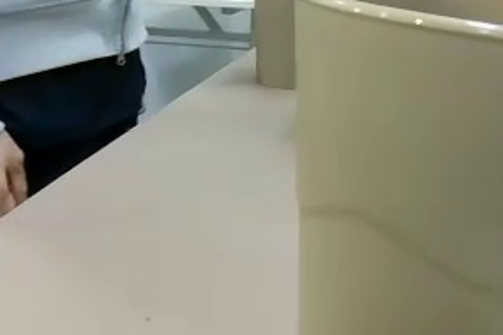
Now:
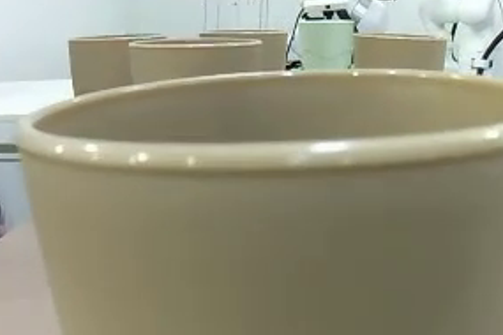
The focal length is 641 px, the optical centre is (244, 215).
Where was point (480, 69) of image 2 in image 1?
out of view
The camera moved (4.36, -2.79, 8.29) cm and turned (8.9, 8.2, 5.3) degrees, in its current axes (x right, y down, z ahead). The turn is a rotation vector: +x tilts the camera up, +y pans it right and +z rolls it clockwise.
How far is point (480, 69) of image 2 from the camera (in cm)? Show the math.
Same point in image 1: out of view, so can't triangulate
Depth by eye ≈ 201.6 cm
